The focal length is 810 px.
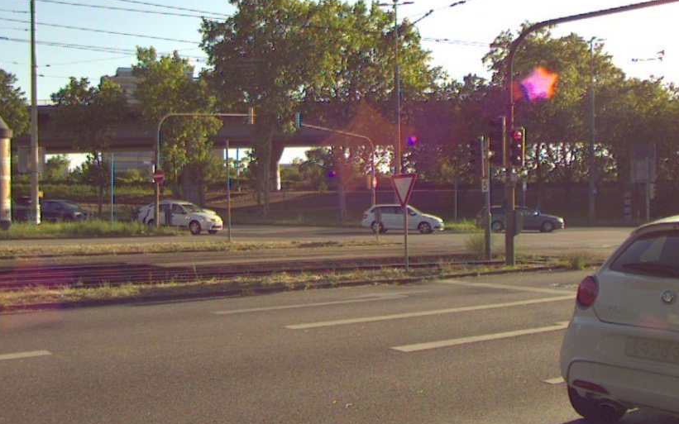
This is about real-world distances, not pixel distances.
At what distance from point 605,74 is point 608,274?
78.8 meters

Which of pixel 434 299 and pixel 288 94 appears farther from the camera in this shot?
pixel 288 94

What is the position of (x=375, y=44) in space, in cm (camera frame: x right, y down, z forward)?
(252, -1206, 6152)

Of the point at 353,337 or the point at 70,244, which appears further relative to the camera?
the point at 70,244

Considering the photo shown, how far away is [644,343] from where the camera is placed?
5096 mm

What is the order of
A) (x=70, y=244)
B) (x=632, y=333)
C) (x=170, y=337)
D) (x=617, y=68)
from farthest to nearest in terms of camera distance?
(x=617, y=68)
(x=70, y=244)
(x=170, y=337)
(x=632, y=333)

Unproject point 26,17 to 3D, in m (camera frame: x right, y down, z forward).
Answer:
(-15.46, -9.20, 38.54)

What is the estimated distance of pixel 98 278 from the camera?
46.2 ft

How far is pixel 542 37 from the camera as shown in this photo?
7825 cm

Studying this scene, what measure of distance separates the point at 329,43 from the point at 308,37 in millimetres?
1770

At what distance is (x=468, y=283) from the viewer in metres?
14.8

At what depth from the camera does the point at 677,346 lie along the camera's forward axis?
4.97 meters

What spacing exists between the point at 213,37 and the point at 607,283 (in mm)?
52024

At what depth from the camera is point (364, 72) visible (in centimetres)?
5975

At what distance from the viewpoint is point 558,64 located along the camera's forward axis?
79642mm

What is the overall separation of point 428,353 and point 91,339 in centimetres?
343

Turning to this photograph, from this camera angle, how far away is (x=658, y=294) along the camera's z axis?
17.1 feet

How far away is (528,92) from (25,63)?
51.3 meters

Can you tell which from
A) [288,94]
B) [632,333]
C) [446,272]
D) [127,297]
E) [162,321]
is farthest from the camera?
[288,94]

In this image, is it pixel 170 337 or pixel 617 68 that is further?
pixel 617 68

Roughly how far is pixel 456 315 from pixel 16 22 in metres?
34.2

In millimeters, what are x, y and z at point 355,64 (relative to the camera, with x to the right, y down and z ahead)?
(977, -10528, 61058)

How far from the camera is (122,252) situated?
21.5 meters
